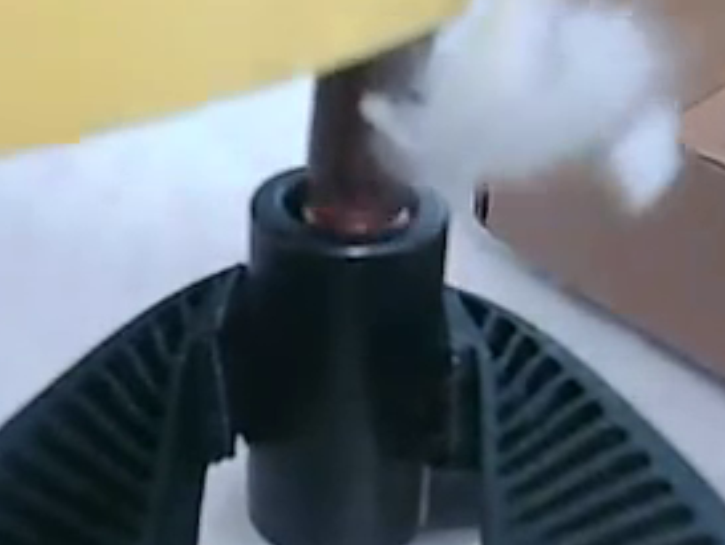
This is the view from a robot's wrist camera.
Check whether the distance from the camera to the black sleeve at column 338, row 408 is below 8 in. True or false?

true

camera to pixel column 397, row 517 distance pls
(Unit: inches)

about 5.2 in

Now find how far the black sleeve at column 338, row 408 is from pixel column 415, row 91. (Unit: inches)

about 1.4 in

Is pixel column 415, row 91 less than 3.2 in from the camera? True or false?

false

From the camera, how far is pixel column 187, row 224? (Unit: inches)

about 9.6 in

